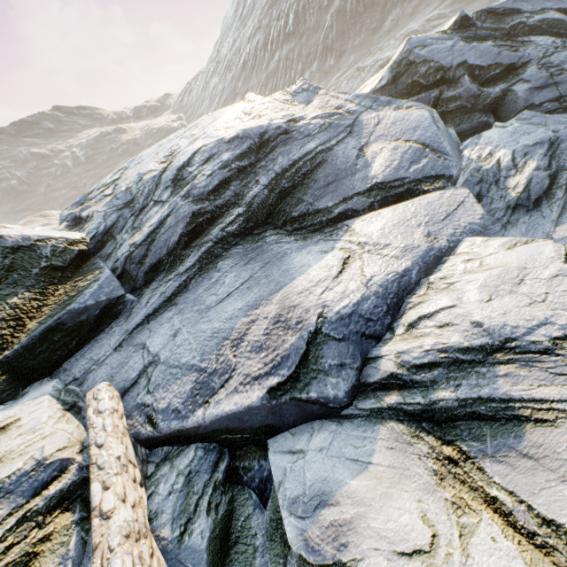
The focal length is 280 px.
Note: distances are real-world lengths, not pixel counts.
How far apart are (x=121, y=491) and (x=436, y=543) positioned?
13.9 feet

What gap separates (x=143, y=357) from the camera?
6.80 meters

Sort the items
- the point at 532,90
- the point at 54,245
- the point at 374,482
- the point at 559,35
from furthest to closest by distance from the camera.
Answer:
the point at 559,35
the point at 532,90
the point at 54,245
the point at 374,482

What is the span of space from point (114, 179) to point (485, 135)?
1645 cm

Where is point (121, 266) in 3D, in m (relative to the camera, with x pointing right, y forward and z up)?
(-5.30, 9.29, 0.57)

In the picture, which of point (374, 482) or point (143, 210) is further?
point (143, 210)

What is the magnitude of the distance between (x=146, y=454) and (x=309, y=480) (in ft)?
11.4

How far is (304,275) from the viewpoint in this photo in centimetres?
682

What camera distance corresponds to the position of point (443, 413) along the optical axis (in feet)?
13.7

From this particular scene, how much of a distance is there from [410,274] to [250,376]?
387 centimetres

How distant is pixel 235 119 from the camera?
1230cm

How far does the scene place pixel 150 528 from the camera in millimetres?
4285

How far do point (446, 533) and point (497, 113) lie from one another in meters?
16.2

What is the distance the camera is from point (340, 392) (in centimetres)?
472

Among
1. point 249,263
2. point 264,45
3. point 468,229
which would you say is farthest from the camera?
point 264,45

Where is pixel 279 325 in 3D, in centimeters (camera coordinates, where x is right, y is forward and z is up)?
(-8, 584, -87)

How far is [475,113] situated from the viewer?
13.4 meters

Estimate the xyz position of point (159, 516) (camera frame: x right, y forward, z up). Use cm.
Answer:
(-194, 445, -366)

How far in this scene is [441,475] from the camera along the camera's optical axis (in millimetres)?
3771

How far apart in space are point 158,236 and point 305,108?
28.1 feet

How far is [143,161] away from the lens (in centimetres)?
1380

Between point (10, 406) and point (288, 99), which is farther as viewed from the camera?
point (288, 99)
